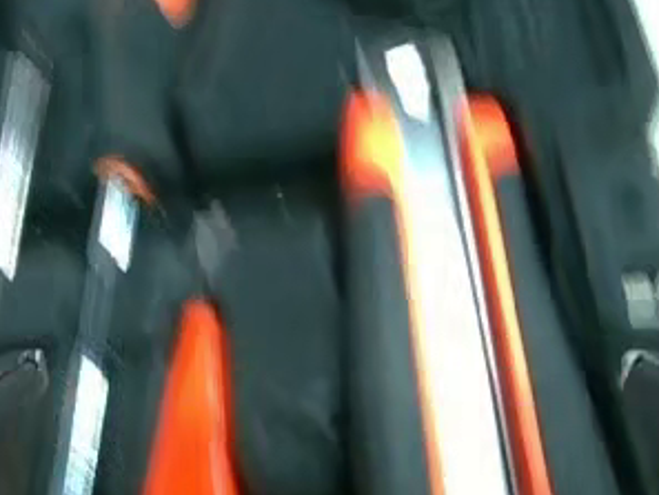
the screwdriver shaft at <72, 447> depth estimate (centimeters): 14
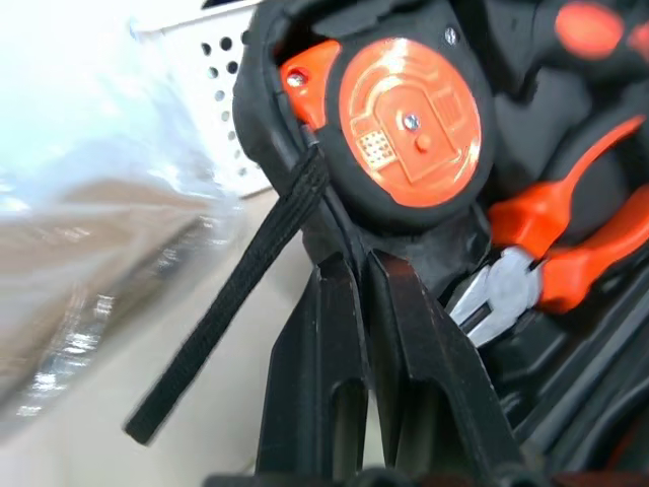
the tape measure at <406, 113> depth estimate (centimeters): 11
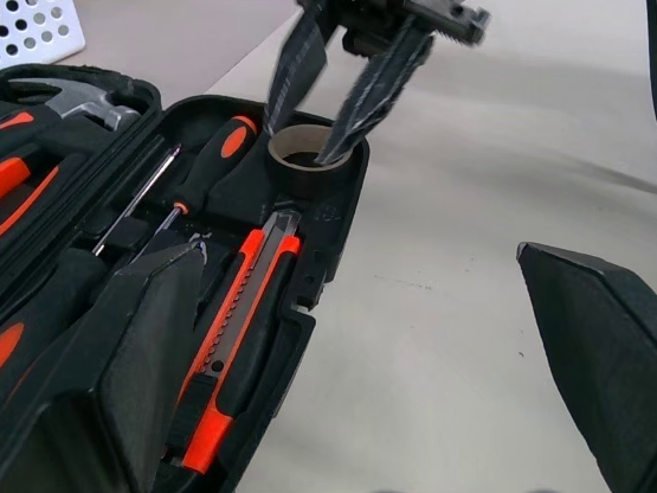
the point at <372, 354> depth estimate (centimeters): 25
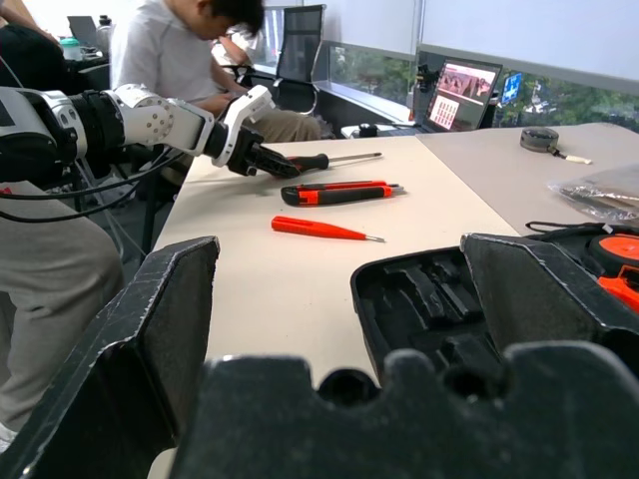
the point at <275, 236> depth estimate (centimeters): 47
